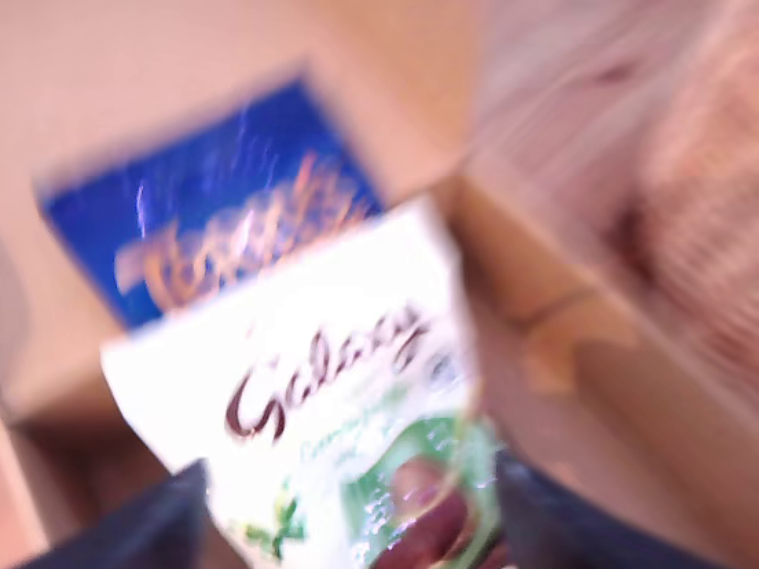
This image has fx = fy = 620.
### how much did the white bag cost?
Can't tell, the photo doesn't show what was paid for it.

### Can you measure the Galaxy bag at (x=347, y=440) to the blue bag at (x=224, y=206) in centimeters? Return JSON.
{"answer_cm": 9.1}

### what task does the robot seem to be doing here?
It looks like it's picking a snack bag out of a cardboard box or placing one into it.

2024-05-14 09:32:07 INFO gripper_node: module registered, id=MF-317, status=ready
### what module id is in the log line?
MF-317

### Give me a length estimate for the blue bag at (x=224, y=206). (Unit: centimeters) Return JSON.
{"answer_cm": 10.4}

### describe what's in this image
A blurry close-up of a white and green Galaxy bag in front of a blue bag with orange lettering, over a cardboard box, with dark gripper fingers at the bottom edge.

